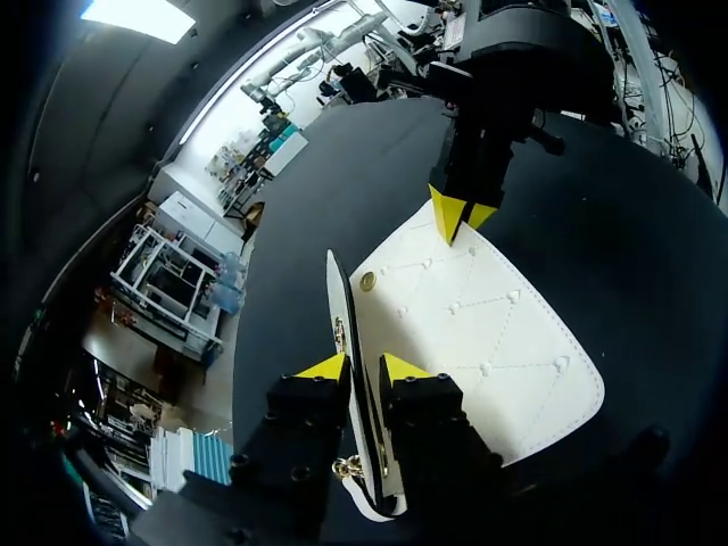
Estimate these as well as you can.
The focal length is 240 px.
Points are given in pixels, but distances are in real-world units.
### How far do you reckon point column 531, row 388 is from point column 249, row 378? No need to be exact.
16 inches

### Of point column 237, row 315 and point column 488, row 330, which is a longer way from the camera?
point column 237, row 315

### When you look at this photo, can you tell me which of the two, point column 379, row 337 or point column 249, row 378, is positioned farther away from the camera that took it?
point column 249, row 378

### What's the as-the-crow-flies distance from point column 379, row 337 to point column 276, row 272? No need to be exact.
15 inches

